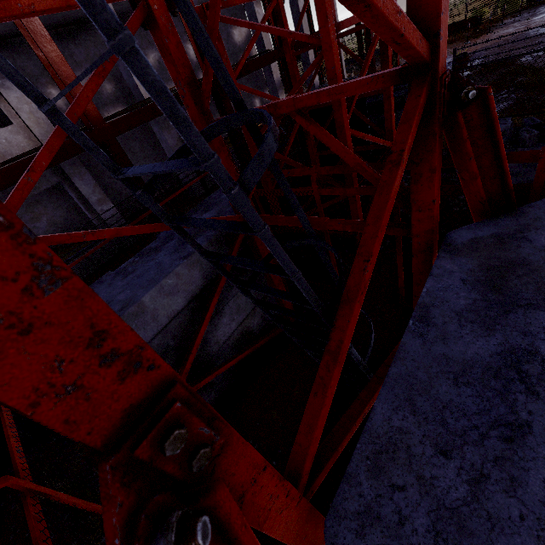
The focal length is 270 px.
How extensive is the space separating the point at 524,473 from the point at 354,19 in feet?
60.2

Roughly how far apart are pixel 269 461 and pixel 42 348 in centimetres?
396

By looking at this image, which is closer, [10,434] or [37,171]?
[37,171]

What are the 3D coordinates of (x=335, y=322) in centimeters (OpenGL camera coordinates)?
(33, -26, -144)

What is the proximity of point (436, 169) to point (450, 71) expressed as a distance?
60 cm

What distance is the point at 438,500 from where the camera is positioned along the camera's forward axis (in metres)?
1.14

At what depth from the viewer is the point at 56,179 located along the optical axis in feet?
29.5

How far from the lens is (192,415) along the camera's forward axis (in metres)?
0.60

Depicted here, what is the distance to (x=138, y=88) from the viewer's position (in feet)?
33.6

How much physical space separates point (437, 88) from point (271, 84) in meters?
16.9

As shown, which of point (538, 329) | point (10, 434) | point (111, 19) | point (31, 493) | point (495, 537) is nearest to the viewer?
point (111, 19)

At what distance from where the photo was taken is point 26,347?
384mm

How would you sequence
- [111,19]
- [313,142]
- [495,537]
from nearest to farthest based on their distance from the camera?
1. [111,19]
2. [495,537]
3. [313,142]

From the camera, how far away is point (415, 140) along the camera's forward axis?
1.96 metres

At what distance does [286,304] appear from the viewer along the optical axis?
194 inches

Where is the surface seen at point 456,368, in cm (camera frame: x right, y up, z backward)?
(101, -53, -150)

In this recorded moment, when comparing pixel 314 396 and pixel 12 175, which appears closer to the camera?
pixel 314 396

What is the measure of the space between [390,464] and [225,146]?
340cm

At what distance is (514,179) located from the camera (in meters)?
5.65

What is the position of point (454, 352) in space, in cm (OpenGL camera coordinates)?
(105, -46, -157)

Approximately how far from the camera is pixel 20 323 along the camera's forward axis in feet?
1.23

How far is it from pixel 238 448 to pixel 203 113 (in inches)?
128

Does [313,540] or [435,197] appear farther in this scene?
[435,197]
